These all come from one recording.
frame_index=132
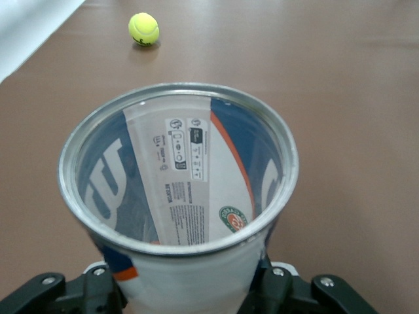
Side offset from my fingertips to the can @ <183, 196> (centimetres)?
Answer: The left/right gap between the gripper fingers and the can @ <183, 196> measures 0.8 centimeters to the left.
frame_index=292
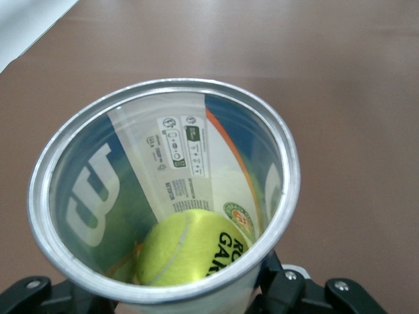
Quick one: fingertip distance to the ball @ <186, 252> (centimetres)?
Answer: The ball @ <186, 252> is located 3.0 centimeters from the end effector's fingertips.
